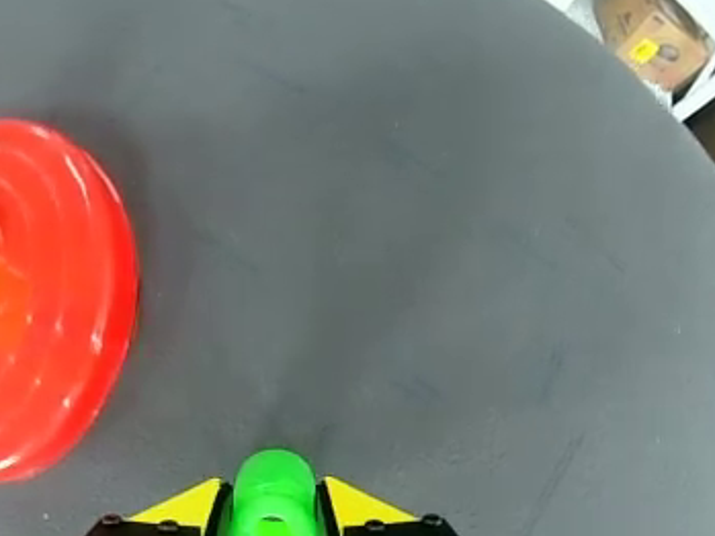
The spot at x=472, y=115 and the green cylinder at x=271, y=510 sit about 8 inches from each other.
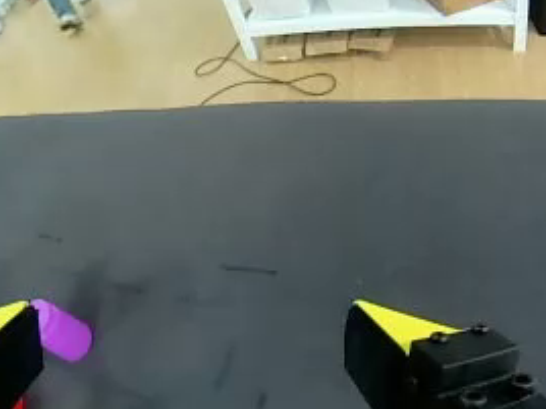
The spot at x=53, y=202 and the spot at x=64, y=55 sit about 94 inches from each other.
